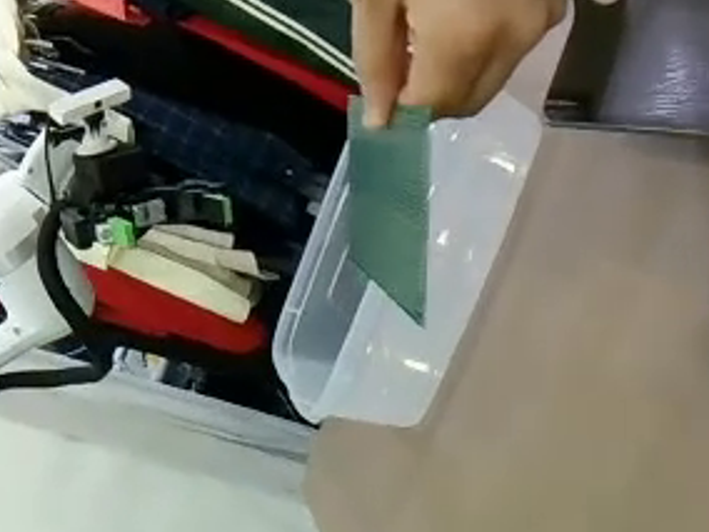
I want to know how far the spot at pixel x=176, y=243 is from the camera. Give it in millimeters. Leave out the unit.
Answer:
1931
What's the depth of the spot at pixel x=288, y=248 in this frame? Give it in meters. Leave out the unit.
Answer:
2.030
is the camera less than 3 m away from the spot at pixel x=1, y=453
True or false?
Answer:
true
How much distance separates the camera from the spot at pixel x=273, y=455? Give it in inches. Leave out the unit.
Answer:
84.9
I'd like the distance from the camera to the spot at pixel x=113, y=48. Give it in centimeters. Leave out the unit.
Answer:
177.4
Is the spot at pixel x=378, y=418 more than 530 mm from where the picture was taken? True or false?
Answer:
true
